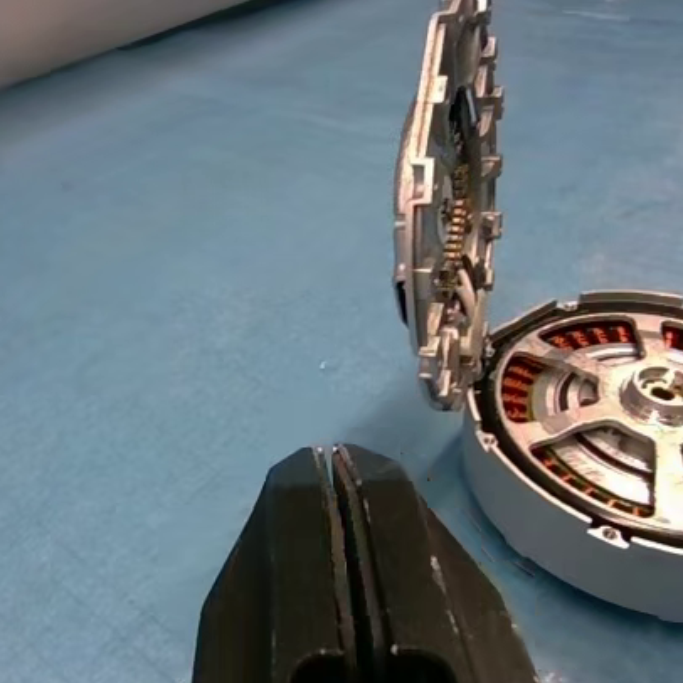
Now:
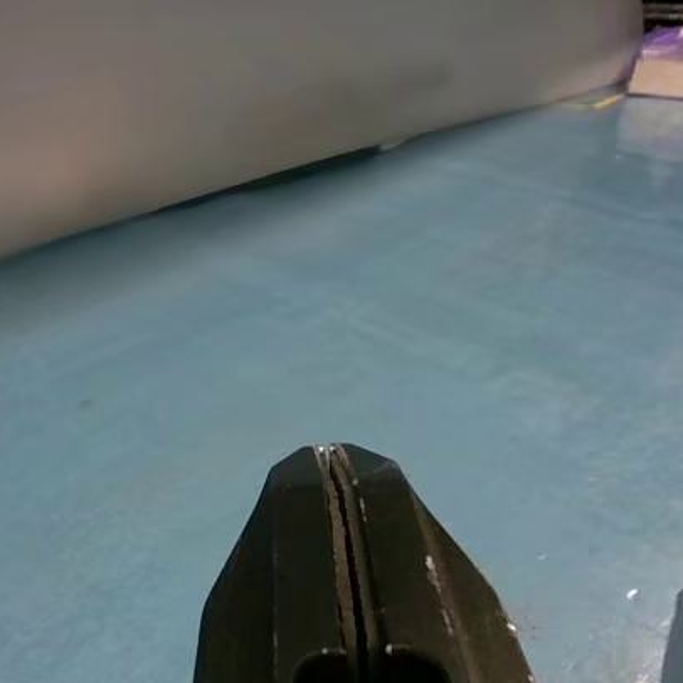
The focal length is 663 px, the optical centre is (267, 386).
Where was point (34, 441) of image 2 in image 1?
[26, 224]
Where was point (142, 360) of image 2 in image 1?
[115, 161]
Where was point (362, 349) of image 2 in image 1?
[311, 135]
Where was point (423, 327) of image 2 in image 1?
[366, 115]
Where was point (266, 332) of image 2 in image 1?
[225, 131]
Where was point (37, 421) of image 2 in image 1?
[28, 211]
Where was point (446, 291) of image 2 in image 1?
[389, 88]
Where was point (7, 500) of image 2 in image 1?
[9, 264]
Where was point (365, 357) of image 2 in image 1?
[314, 141]
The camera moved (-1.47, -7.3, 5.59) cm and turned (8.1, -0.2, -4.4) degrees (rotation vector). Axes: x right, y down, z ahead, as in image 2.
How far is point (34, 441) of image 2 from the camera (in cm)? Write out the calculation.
Match in image 1: (26, 224)
Lens distortion: small
With the camera's turn undone = (26, 224) rotated by (-8.1, 0.2, 4.4) degrees = (44, 303)
Disparity in y = 303 - 441 = -138 px
Pixels from centre = 303 - 386 = -83 px
Depth = (focal length * move down - pixels from centre * move ahead) / disparity = (663 * (-7.3) - (-83) * 5.59) / (-138) = (-4839.9 - (-463.97)) / (-138) = -4375.93 / (-138) = 31.7 cm
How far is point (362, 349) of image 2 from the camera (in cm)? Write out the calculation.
Match in image 1: (311, 135)
Lens distortion: small
With the camera's turn undone = (311, 135) rotated by (-8.1, 0.2, 4.4) degrees = (326, 241)
Disparity in y = 241 - 349 = -108 px
Pixels from centre = 241 - 386 = -145 px
Depth = (focal length * move down - pixels from centre * move ahead) / disparity = (663 * (-7.3) - (-145) * 5.59) / (-108) = (-4839.9 - (-810.55)) / (-108) = -4029.35 / (-108) = 37.3 cm
